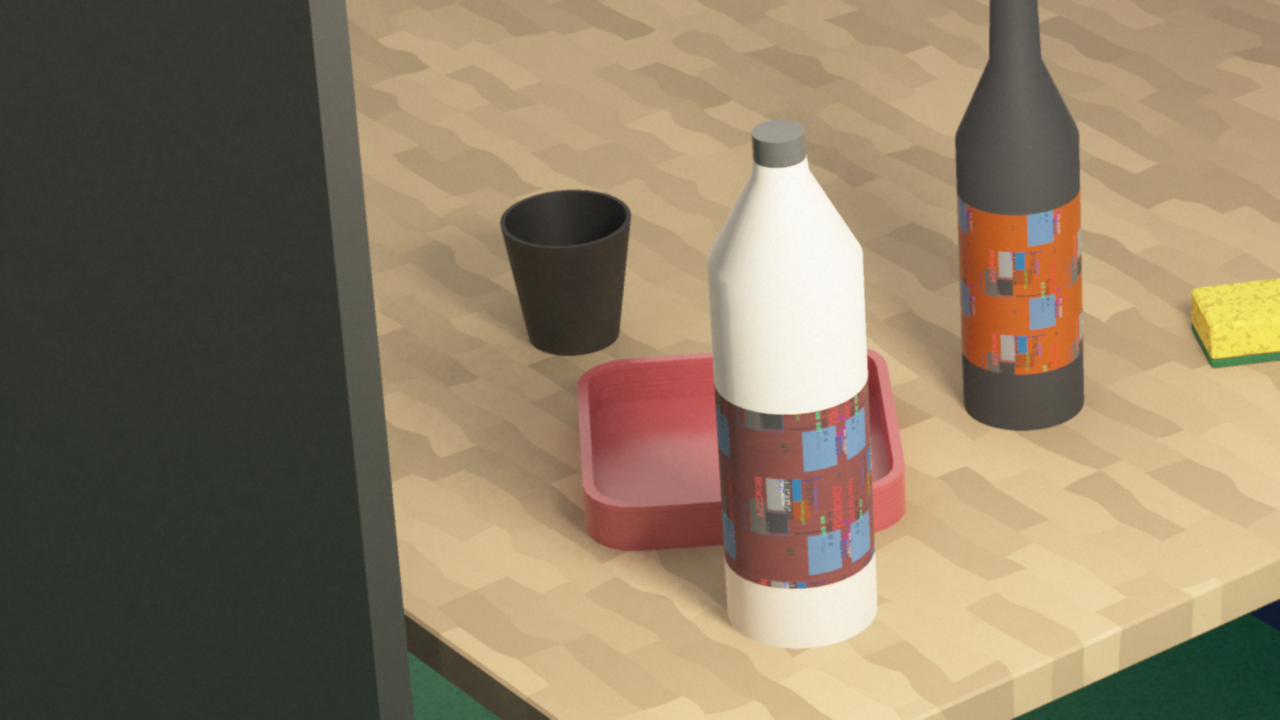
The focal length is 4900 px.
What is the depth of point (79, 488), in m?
2.747
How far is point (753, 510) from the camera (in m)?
2.808
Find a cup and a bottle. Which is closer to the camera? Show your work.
Cup: pixel (569, 268), depth ≈ 313.7 cm
Bottle: pixel (792, 405), depth ≈ 276.6 cm
Comparison: 276.6 < 313.7
Answer: bottle
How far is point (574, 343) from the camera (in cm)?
317.3
